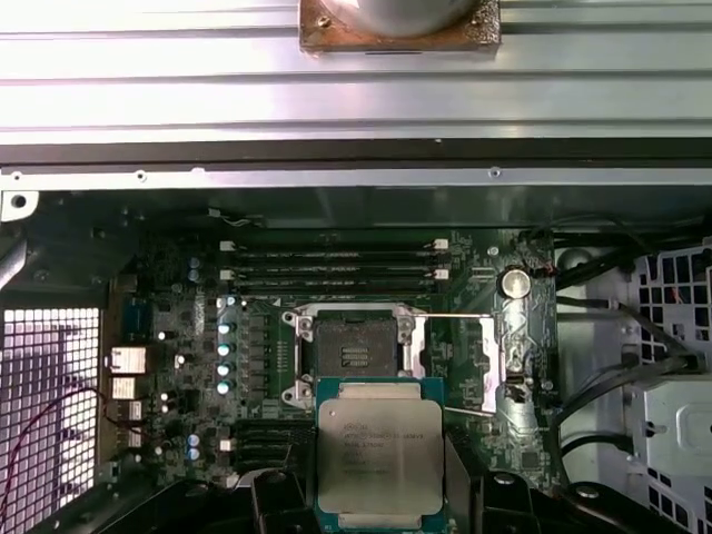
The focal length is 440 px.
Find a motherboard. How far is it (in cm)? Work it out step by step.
Pixel: (246, 317)
Edges: (112, 354), (555, 359)
Span in pixels = sqrt((555 - 112)^2 + (359 - 354)^2) = 443 px
Physical span ≈ 29.9 cm
Depth = focal length * physical span / span in pixels = 440 * 29.9 / 443 = 29.7 cm
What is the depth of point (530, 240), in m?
0.314
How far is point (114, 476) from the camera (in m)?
0.285
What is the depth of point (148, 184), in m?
0.172
